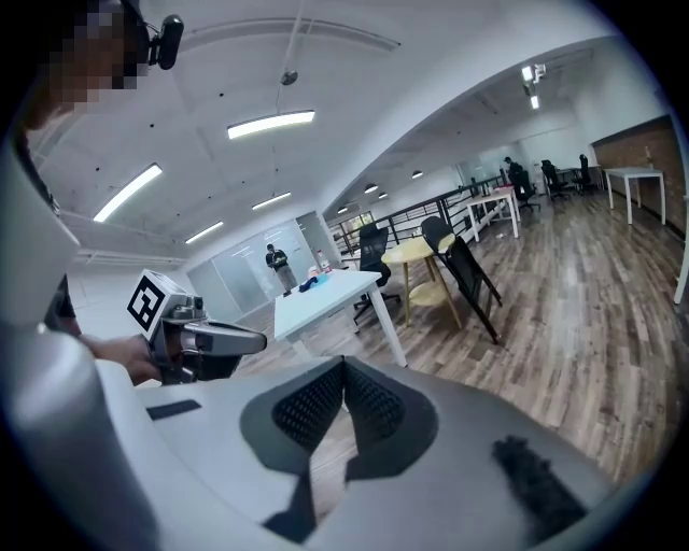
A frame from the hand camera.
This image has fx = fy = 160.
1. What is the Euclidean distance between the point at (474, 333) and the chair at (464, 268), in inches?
20.4 in.
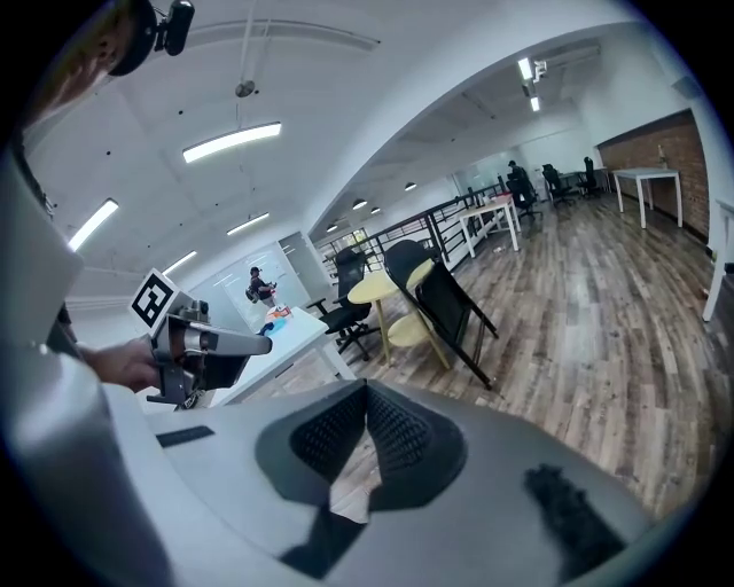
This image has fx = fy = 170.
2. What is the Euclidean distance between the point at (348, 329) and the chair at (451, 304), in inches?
45.5 in.
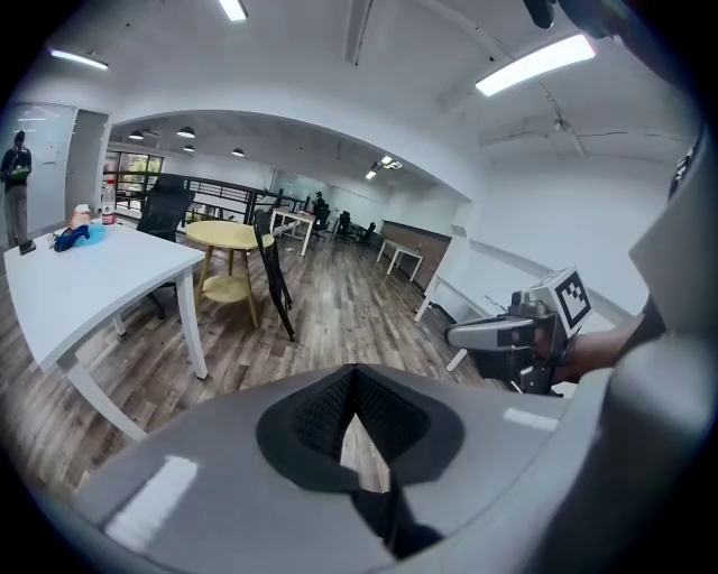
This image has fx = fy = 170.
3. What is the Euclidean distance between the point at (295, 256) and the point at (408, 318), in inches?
90.1 in.
